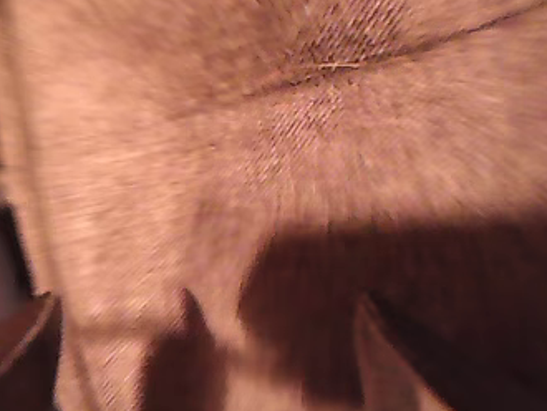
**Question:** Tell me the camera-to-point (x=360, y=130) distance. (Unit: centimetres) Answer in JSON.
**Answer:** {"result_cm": 16.9}

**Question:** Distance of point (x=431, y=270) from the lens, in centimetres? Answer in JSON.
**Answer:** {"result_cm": 16.6}

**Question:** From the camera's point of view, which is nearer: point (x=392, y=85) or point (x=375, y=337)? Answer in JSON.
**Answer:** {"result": "point (x=375, y=337)"}

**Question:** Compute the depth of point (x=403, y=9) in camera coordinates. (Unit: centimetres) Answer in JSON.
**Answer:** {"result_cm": 16.1}

